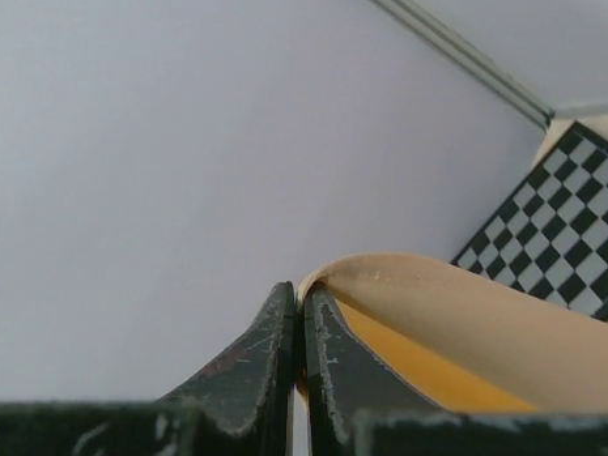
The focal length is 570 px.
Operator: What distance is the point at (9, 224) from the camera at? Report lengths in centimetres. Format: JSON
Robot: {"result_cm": 76.5}
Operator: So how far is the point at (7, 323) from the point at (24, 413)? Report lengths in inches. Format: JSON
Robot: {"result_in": 33.3}
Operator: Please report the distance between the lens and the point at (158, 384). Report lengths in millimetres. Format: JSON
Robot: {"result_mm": 851}
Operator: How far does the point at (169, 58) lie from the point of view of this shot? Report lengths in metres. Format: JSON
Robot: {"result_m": 0.809}
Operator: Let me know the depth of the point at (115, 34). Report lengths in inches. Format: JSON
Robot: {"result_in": 30.8}
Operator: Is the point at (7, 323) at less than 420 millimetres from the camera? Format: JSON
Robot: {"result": false}
